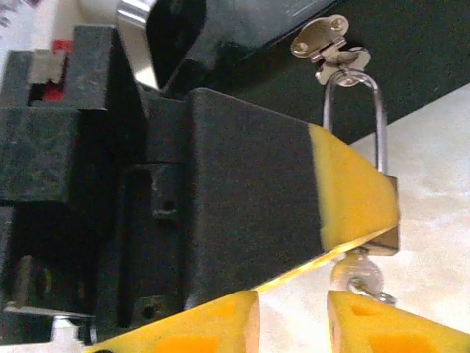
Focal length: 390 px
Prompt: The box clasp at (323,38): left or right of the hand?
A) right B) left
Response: A)

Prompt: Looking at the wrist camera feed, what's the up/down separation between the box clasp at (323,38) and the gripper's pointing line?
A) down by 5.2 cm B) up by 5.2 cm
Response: B)

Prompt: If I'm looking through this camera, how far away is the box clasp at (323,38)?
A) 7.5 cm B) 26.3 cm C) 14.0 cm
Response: C)

